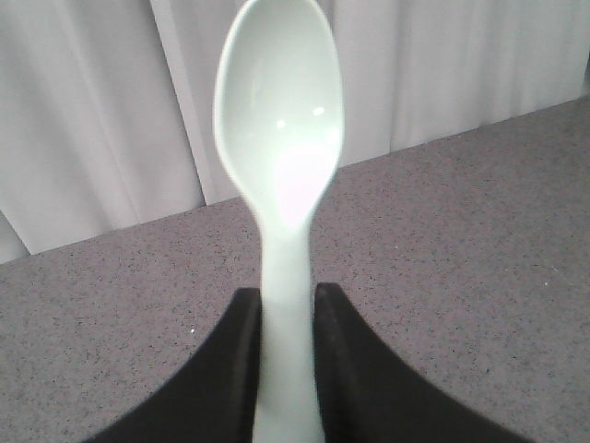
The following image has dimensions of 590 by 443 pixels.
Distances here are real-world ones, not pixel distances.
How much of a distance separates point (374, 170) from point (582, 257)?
308mm

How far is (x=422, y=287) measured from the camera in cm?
56.4

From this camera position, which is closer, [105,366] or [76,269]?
[105,366]

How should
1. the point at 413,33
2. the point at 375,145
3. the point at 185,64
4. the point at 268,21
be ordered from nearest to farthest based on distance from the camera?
the point at 268,21 → the point at 185,64 → the point at 413,33 → the point at 375,145

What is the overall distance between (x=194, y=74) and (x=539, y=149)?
550 millimetres

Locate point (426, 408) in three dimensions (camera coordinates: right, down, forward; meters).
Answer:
(0.021, 0.030, 0.066)

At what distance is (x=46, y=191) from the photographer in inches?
25.32

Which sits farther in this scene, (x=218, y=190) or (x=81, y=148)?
(x=218, y=190)

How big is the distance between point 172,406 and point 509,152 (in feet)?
2.543

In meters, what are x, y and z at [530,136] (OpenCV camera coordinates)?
(0.410, -0.110, 0.761)

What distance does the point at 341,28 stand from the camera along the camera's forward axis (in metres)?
0.616

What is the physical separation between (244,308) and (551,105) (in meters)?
0.891

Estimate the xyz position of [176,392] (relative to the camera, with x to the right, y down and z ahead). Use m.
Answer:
(-0.017, 0.030, 0.072)

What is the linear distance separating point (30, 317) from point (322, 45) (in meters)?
0.616

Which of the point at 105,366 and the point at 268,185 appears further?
the point at 105,366

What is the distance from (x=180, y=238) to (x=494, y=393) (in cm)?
44.8

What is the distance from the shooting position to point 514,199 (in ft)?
2.150

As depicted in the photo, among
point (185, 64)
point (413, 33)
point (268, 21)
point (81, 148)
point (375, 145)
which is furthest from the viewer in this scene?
point (375, 145)

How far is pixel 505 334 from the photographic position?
1.651 feet

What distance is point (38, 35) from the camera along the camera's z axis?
0.528 meters

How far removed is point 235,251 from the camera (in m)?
0.648

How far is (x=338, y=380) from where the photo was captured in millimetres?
84

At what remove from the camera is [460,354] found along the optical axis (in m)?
0.494
